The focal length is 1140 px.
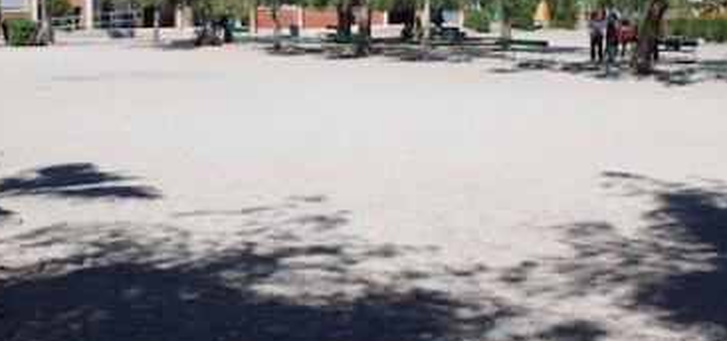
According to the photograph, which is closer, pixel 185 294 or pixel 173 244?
pixel 185 294

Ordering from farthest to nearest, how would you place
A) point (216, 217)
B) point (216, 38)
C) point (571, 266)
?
point (216, 38) > point (216, 217) > point (571, 266)

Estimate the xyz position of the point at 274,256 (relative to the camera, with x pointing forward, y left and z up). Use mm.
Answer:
(8709, 681, -658)

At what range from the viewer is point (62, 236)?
9336 mm

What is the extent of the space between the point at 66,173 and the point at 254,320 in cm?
680

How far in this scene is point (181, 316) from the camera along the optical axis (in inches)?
270

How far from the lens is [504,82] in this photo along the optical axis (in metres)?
29.3

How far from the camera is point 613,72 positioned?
33185mm

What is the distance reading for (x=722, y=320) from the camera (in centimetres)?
717

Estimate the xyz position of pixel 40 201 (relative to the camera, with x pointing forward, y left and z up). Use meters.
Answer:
(11.12, 3.20, -0.31)

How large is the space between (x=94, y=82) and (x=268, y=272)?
21.5 meters

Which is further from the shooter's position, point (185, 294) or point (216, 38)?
point (216, 38)

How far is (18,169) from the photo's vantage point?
1329cm

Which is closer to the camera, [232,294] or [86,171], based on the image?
[232,294]

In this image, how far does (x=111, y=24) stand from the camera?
224ft

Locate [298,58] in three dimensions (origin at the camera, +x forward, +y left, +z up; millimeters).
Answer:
(41146, 2364, 4051)

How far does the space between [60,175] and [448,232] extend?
5180mm

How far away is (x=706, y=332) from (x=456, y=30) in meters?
49.3

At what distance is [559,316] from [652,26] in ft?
80.2

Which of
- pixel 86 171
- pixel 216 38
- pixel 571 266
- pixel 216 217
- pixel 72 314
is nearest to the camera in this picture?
pixel 72 314

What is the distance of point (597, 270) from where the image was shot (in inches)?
334

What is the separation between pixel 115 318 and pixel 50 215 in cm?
392

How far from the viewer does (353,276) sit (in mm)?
8070
